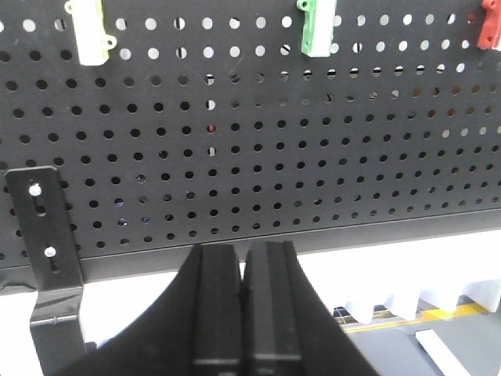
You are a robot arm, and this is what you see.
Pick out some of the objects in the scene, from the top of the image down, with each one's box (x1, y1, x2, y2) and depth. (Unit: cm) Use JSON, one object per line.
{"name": "red plastic clip", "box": [478, 0, 501, 49], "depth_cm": 25.3}
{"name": "black perforated metal panel", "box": [0, 0, 501, 258], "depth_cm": 24.7}
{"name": "yellow plastic clip", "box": [64, 0, 117, 66], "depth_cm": 20.4}
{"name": "green plastic clip", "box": [297, 0, 337, 57], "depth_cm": 22.5}
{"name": "black metal bracket", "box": [5, 167, 85, 375], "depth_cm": 24.2}
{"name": "white plastic strip", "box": [416, 329, 470, 376], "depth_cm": 118.4}

